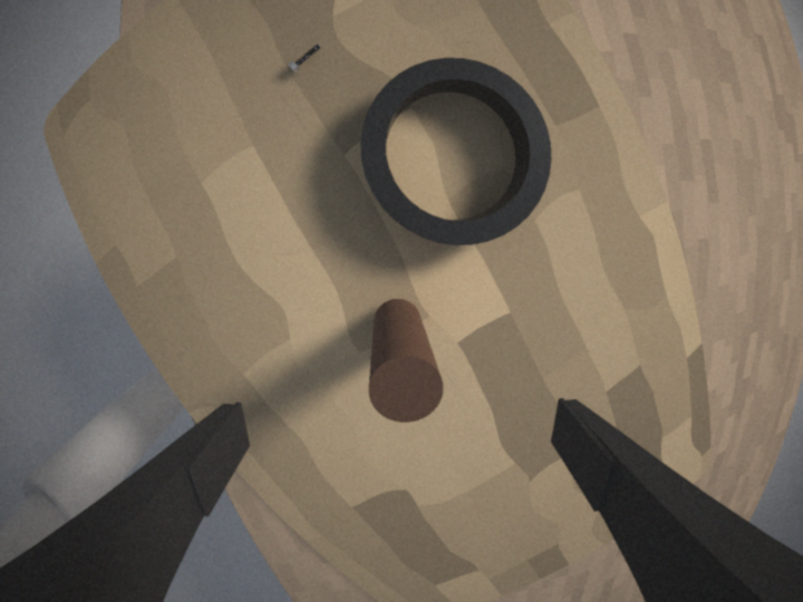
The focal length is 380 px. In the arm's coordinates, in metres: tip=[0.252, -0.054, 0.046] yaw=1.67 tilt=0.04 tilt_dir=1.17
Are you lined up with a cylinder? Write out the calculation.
Cylinder: pixel (403, 365)
Going straight down, the gripper lands at: (396, 381)
Error right in the image: about 0.003 m
Error up in the image: about 0.007 m
Image right, in the arm's axes = (cos(yaw), sin(yaw)) = (cos(1.67), sin(1.67)) = (-0.099, 0.995)
Image up, in the arm's axes = (-sin(yaw), cos(yaw)) = (-0.995, -0.099)
Move = error right * image right + error up * image up = 0.003 * (-0.099, 0.995) + 0.007 * (-0.995, -0.099) = (-0.007, 0.002) m
Target = tip + move = (0.252, -0.054) + (-0.007, 0.002) = (0.245, -0.052) m
Length of the move = sqrt((-0.007)^2 + 0.002^2) = 0.007 m
Lined up (within 0.02 m)? 0.007 < 0.02, so yes
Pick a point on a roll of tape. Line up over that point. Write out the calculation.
Roll of tape: pixel (496, 98)
Going straight down, the gripper lands at: (396, 381)
Error right in the image: about 0.058 m
Error up in the image: about 0.125 m
Image right, in the arm's axes = (cos(yaw), sin(yaw)) = (cos(1.67), sin(1.67)) = (-0.099, 0.995)
Image up, in the arm's axes = (-sin(yaw), cos(yaw)) = (-0.995, -0.099)
Move = error right * image right + error up * image up = 0.058 * (-0.099, 0.995) + 0.125 * (-0.995, -0.099) = (-0.130, 0.045) m
Target = tip + move = (0.252, -0.054) + (-0.130, 0.045) = (0.122, -0.009) m
Length of the move = sqrt((-0.130)^2 + 0.045^2) = 0.138 m
Already lined up (within 0.02 m)? 0.138 >= 0.02, so no
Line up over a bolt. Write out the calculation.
Bolt: pixel (302, 59)
Going straight down, the gripper lands at: (396, 381)
Error right in the image: about -0.050 m
Error up in the image: about 0.153 m
Image right, in the arm's axes = (cos(yaw), sin(yaw)) = (cos(1.67), sin(1.67)) = (-0.099, 0.995)
Image up, in the arm's axes = (-sin(yaw), cos(yaw)) = (-0.995, -0.099)
Move = error right * image right + error up * image up = -0.050 * (-0.099, 0.995) + 0.153 * (-0.995, -0.099) = (-0.147, -0.065) m
Target = tip + move = (0.252, -0.054) + (-0.147, -0.065) = (0.105, -0.119) m
Length of the move = sqrt((-0.147)^2 + (-0.065)^2) = 0.161 m
Already lined up (within 0.02 m)? 0.161 >= 0.02, so no
